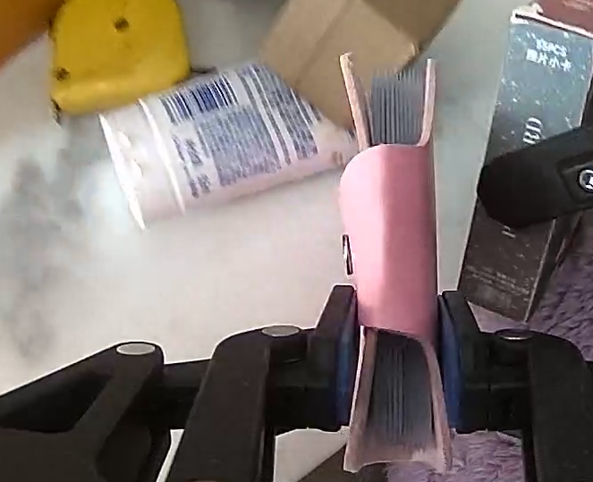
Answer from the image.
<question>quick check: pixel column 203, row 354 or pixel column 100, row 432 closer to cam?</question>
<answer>Pixel column 100, row 432</answer>
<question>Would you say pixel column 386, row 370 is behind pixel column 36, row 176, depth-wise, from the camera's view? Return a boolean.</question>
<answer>False</answer>
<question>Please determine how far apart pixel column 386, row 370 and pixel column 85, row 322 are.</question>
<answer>139 millimetres</answer>
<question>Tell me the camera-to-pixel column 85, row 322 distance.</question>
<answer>237 millimetres</answer>
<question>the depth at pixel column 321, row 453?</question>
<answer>232 millimetres</answer>
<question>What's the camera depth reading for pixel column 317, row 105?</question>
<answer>231 millimetres</answer>
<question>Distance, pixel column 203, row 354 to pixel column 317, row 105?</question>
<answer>98 millimetres</answer>
